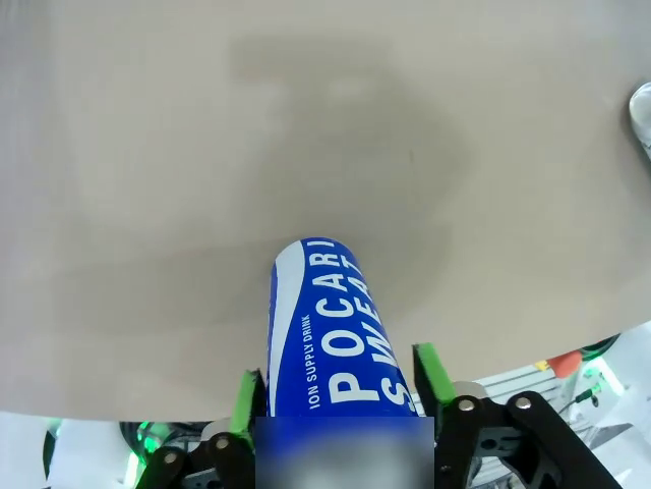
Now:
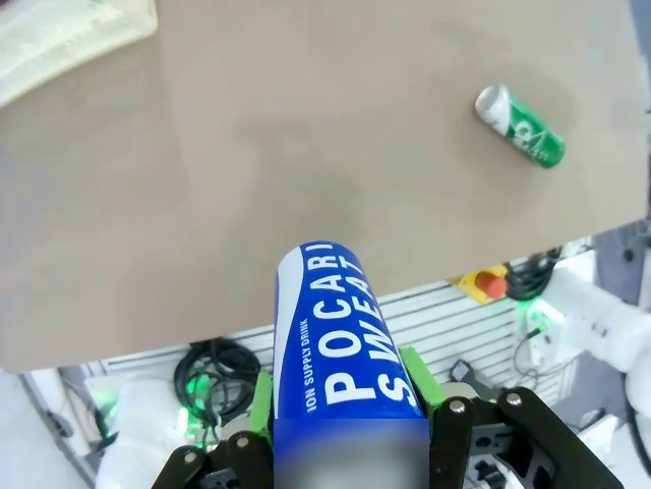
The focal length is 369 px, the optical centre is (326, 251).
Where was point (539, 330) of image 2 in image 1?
[591, 393]
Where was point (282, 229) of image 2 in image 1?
[257, 300]
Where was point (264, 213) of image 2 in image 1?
[225, 270]
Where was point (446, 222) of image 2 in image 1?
[542, 296]
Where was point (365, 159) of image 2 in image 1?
[437, 181]
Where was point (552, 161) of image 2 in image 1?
out of view
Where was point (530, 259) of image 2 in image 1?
hidden
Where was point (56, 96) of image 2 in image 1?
out of view
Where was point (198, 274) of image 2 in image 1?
[119, 351]
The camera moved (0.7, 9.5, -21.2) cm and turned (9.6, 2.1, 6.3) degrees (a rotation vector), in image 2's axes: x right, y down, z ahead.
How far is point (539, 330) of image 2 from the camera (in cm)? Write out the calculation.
In image 1: (591, 393)
Lens distortion: too large to triangulate
Depth by eye ≈ 63.4 cm
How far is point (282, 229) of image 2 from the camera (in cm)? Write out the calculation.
In image 1: (257, 300)
Lens distortion: small
Corrected for the turn = (257, 300) rotated by (-9.6, -2.1, -6.3) degrees = (249, 374)
Shift in y = 374 − 229 = 145 px
Pixels from centre = 374 − 251 = 123 px
Depth = (focal length × move down − pixels from centre × move ahead) / shift = (369 × 9.5 − 123 × (-21.2)) / 145 = (3505.5 − (-2607.6)) / 145 = 6113.1 / 145 = 42.2 cm
